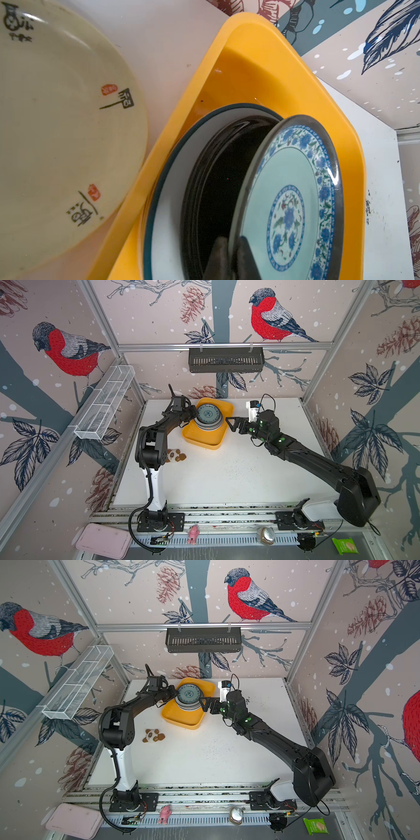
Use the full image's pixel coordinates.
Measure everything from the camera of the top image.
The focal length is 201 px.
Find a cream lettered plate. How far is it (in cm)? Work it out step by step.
Position in the image: (32, 130)
Endpoints: (46, 0), (46, 261)
Apparent size = 261 − 0 = 261 px
Real size ≈ 14.5 cm
Depth = focal length × real size / apparent size = 201 × 14.5 / 261 = 11.2 cm
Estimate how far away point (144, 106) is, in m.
0.154
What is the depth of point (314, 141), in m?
0.162
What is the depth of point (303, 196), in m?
0.161
